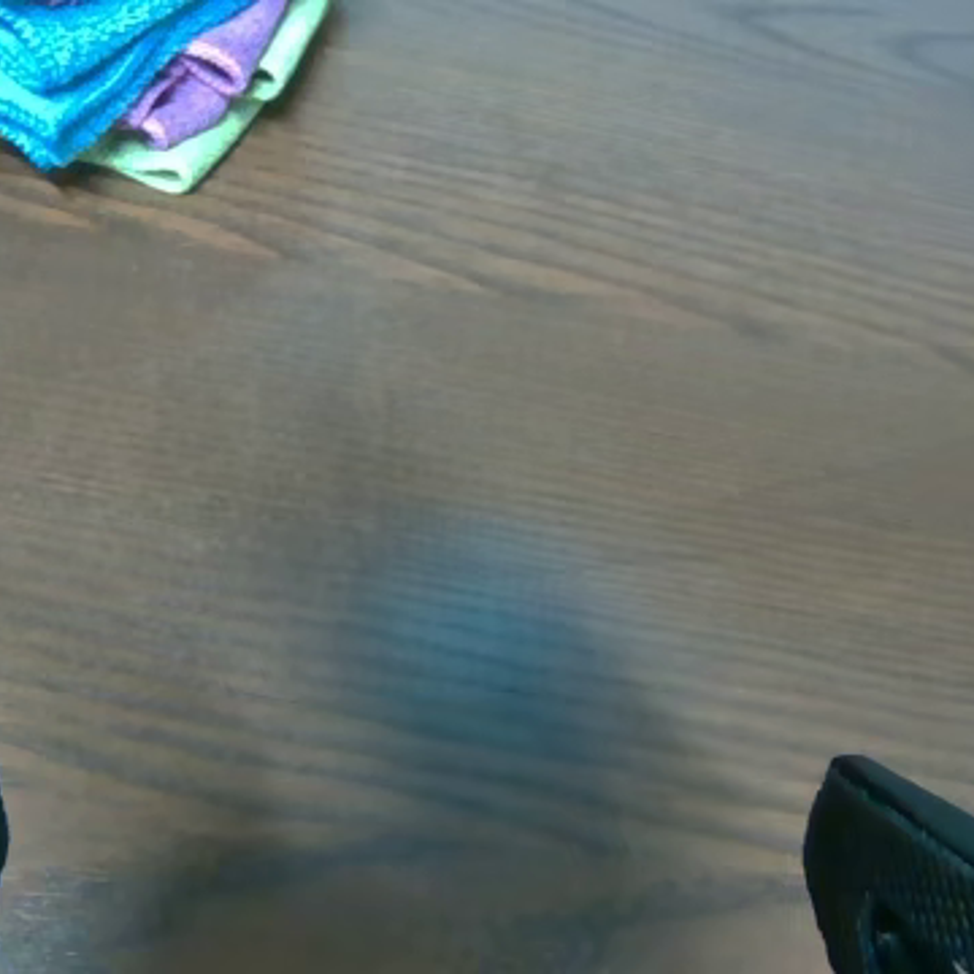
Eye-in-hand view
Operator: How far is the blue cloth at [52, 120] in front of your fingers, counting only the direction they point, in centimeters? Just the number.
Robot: 21.1
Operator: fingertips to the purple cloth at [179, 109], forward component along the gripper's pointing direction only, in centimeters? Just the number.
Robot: 24.9
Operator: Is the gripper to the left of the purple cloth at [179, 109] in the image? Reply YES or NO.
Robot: NO.
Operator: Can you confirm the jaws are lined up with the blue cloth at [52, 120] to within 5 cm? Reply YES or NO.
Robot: NO.
